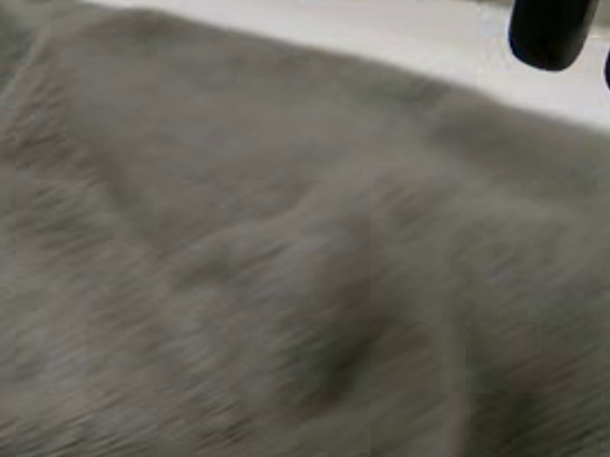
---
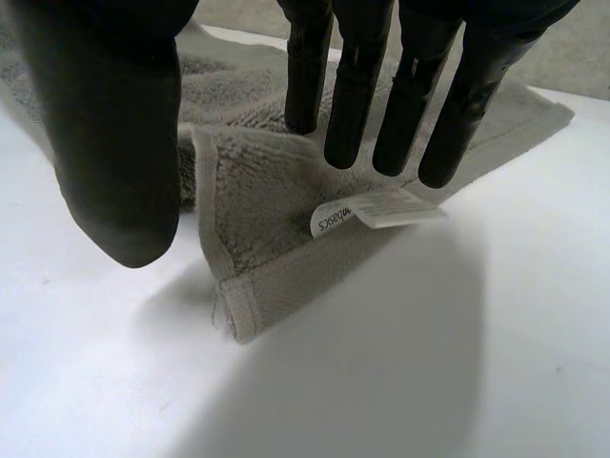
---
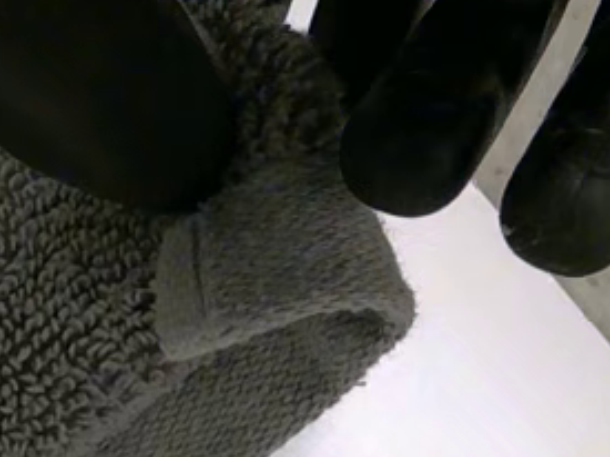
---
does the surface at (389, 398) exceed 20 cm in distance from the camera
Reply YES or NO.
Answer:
YES
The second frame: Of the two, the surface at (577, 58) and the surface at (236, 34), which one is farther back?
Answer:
The surface at (236, 34)
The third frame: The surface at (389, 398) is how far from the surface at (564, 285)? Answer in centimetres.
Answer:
28.4 cm
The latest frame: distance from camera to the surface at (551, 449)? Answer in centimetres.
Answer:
41.9 cm
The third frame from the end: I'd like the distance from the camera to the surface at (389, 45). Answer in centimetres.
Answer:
64.2 cm
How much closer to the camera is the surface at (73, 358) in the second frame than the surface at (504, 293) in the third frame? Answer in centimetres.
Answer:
34.2 cm
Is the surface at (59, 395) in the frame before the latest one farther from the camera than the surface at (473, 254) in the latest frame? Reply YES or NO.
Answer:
NO
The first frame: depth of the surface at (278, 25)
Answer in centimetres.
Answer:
65.8 cm
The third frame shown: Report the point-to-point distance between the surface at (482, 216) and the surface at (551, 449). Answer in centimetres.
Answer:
18.2 cm
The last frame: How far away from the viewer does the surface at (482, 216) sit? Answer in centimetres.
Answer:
56.1 cm
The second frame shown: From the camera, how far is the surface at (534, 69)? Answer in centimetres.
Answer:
53.6 cm
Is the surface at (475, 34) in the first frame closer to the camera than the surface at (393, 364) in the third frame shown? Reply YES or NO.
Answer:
NO
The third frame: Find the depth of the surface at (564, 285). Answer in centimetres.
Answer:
58.7 cm
